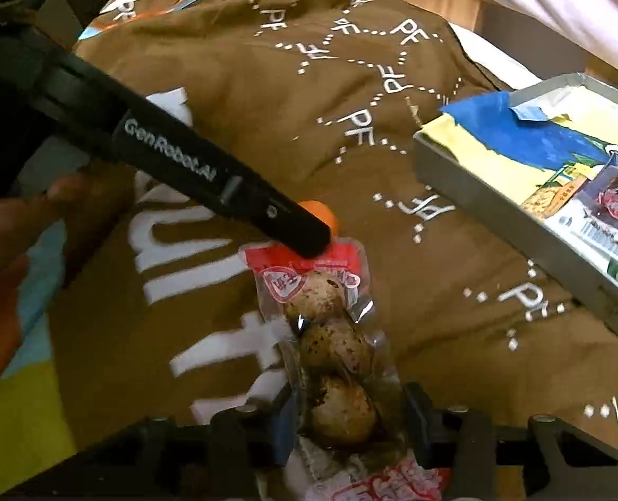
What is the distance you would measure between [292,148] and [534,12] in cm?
29.9

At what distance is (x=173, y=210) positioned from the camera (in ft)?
0.74

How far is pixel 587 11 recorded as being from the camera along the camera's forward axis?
0.26m

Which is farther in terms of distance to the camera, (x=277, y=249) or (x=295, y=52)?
(x=295, y=52)

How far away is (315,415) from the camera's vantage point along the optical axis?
0.13 meters

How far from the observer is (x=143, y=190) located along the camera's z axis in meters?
0.23

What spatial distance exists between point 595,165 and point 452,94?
14.9cm

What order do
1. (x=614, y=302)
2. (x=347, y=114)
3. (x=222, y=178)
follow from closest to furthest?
1. (x=222, y=178)
2. (x=614, y=302)
3. (x=347, y=114)

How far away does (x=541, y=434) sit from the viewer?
2.79 inches

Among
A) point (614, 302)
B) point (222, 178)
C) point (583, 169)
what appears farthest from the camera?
point (583, 169)

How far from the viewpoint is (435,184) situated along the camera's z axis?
258 mm

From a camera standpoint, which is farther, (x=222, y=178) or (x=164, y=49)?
(x=164, y=49)

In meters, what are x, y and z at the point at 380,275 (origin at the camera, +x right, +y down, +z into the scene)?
(0.038, 0.014, 0.211)

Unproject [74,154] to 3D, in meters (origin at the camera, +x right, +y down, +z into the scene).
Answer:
(-0.088, -0.038, 0.128)

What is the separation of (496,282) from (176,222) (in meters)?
0.18

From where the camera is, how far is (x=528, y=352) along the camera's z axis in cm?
17.1

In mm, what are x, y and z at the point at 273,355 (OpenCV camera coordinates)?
(-16, 47, 175)

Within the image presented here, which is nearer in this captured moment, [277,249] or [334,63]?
[277,249]

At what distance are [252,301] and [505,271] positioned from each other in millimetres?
138

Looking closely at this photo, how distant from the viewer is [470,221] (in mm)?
235

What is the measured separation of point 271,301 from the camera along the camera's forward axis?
178mm

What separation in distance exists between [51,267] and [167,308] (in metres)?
0.07

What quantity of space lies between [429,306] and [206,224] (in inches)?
5.15
